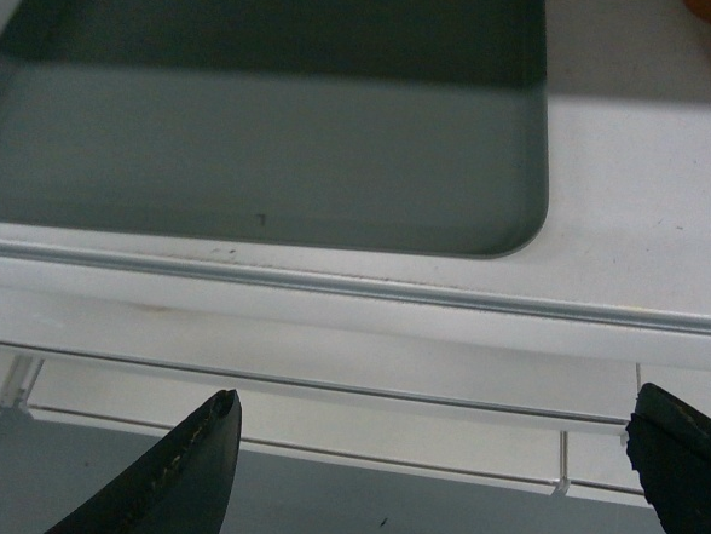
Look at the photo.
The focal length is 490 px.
Input: how far in front of the tool tip is the tray at column 269, row 139, along the approach
(in centimetres)
Output: 21.4 cm.
Input: I'd like to know the vertical offset, gripper frame, from my fingers' line to the tray at column 269, row 139. (in centimetres)
Output: 0.5 cm up.
Input: Estimate how far the tray at column 269, row 139 sits to the left or right of the gripper tips. (in centimetres)
Output: 8.2 cm left.
